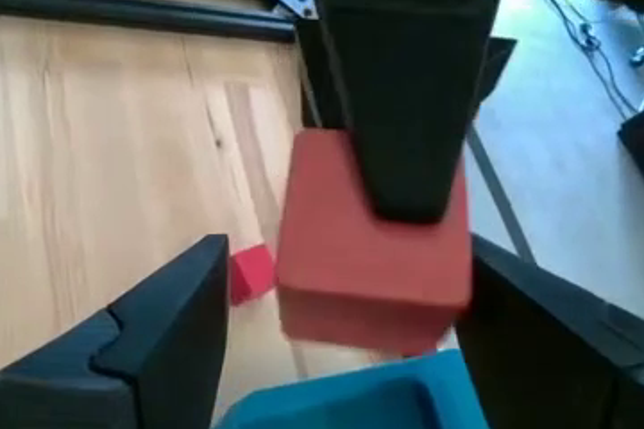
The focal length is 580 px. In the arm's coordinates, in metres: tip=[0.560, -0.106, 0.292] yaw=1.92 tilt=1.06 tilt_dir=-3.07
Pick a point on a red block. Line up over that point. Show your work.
Red block: pixel (372, 272)
Where the gripper would land: (344, 255)
Gap right in the picture ≈ -0.005 m, ignoring height (the point only appears right of the landing spot because of the viewpoint)
Gap up in the picture ≈ -0.011 m
Picture right, in the arm's axes = (cos(yaw), sin(yaw)) = (cos(1.92), sin(1.92)) = (-0.342, 0.940)
Picture up, in the arm's axes = (-sin(yaw), cos(yaw)) = (-0.940, -0.342)
Move = gap right × picture right + gap up × picture up = -0.005 × (-0.342, 0.940) + (-0.011) × (-0.940, -0.342) = (0.012, -0.001) m
Goal = tip + move = (0.560, -0.106) + (0.012, -0.001) = (0.572, -0.107) m
Distance to move = √(0.012² + (-0.001)²) = 0.012 m
Lined up to begin with (within 0.02 m)? 0.012 < 0.02, so yes
